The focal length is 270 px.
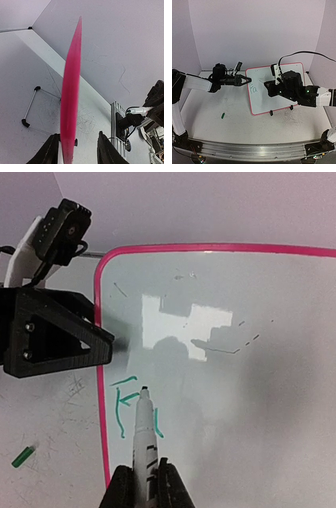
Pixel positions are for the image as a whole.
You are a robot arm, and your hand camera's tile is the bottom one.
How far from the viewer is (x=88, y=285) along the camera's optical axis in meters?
0.65

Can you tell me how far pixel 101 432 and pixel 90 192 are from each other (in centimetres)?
66.3

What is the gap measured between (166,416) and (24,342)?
0.399 feet

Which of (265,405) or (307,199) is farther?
(307,199)

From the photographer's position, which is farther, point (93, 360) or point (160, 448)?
point (160, 448)

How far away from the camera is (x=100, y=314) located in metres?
0.21

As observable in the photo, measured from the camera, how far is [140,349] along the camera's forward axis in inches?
7.99

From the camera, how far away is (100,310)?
0.21 metres

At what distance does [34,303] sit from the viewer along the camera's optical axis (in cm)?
17.7

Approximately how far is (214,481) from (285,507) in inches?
2.84

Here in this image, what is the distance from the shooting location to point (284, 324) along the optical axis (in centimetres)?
17.5

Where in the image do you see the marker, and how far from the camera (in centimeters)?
[142,435], 10.6 centimeters

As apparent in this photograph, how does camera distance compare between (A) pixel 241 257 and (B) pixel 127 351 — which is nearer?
(A) pixel 241 257

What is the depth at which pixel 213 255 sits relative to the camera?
178 mm

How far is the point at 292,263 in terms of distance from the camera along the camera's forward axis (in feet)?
0.54

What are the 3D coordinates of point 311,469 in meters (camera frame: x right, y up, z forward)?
(0.118, -0.104, 0.188)

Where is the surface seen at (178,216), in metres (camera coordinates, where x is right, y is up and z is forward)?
(0.029, 0.284, 0.593)

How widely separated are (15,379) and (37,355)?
35.5 centimetres
